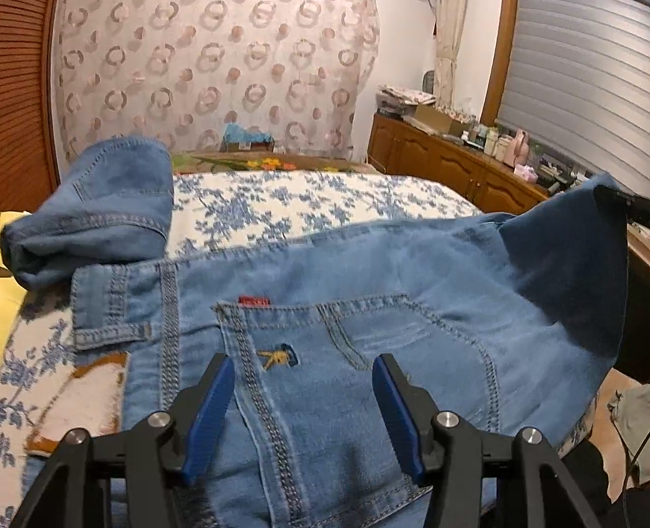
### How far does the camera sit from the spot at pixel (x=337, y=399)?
14.9 centimeters

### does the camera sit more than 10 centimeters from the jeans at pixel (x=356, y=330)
yes

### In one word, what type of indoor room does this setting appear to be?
Bedroom

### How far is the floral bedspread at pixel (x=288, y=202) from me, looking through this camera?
38.9 centimeters

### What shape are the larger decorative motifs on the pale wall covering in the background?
The larger motifs are ring-shaped.

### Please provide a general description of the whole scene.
A pair of blue denim jeans is spread over a white fabric with a blue floral pattern, with black and blue gripper jaws visible in the foreground. In the background, there is a patterned wall covering, a wooden cabinet with assorted items on top, and a window covered by blinds.

